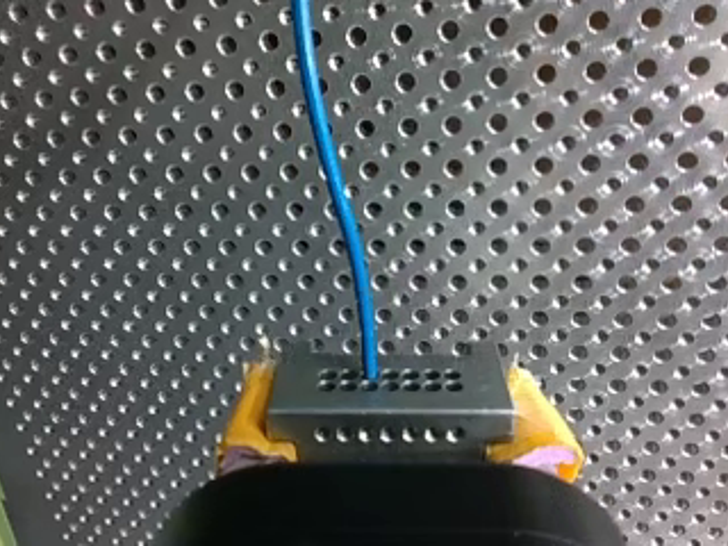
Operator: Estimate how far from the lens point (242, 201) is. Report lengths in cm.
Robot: approximately 34.7 cm
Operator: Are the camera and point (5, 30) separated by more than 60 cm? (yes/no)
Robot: no
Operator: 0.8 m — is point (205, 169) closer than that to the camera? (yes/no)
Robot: yes
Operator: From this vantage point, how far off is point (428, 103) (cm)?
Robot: approximately 30.9 cm
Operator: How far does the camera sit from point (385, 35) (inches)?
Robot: approximately 11.7 in
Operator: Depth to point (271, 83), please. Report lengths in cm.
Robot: approximately 31.8 cm
